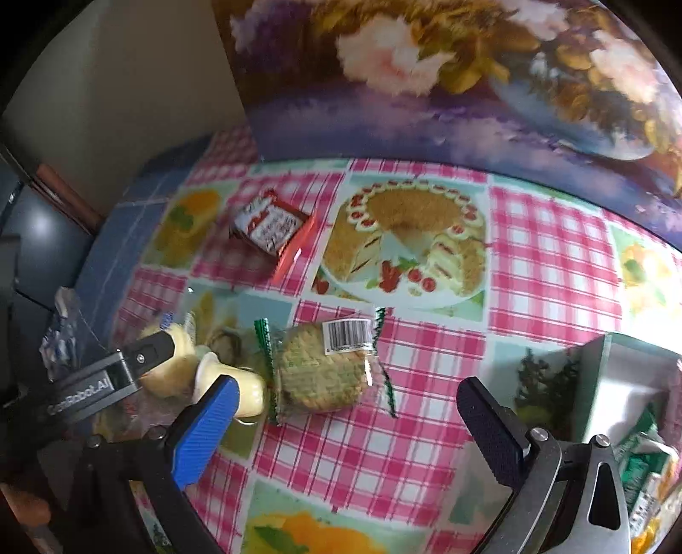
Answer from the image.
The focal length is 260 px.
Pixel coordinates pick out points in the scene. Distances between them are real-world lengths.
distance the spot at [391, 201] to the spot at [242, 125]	296 mm
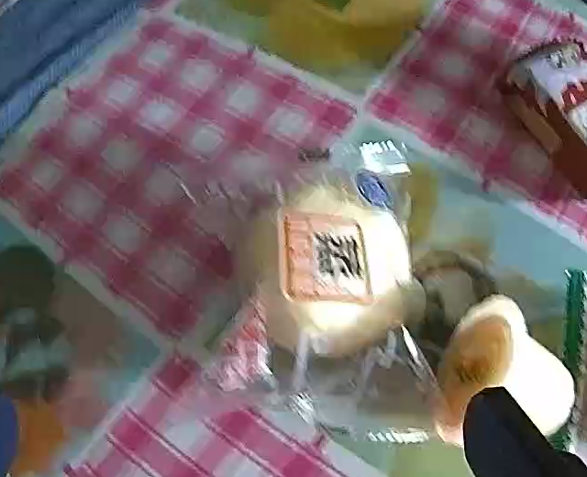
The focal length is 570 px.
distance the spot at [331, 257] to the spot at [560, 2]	219 mm
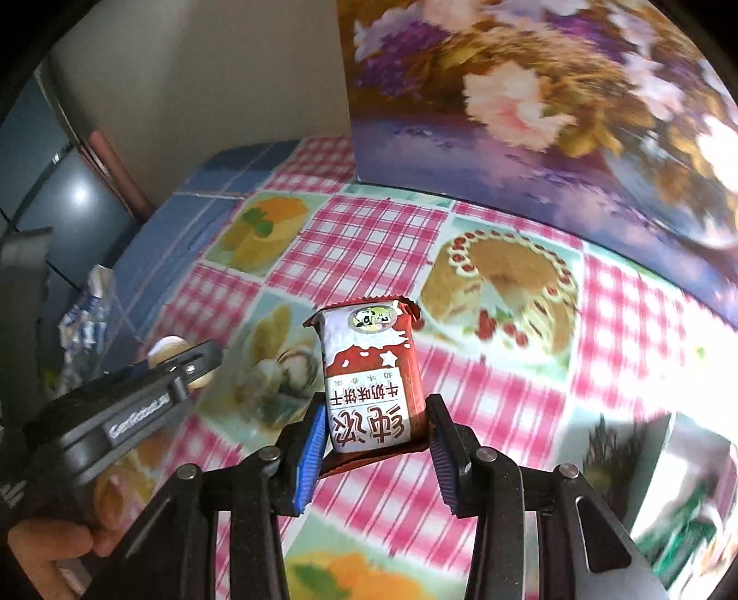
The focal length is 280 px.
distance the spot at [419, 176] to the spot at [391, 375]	207 mm
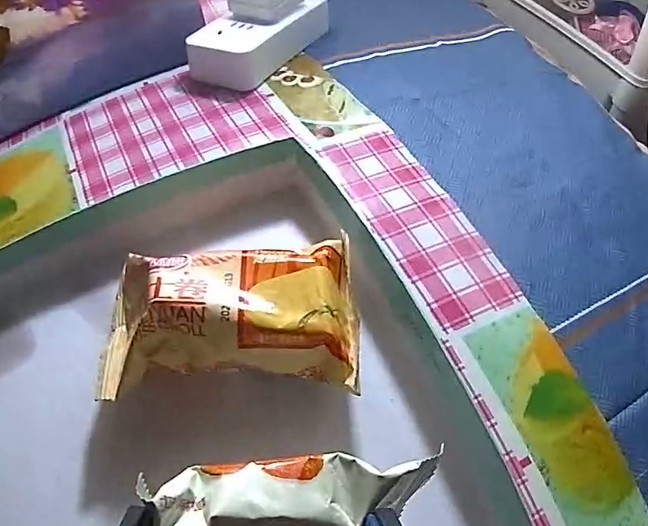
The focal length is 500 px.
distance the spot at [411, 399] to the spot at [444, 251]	78 mm
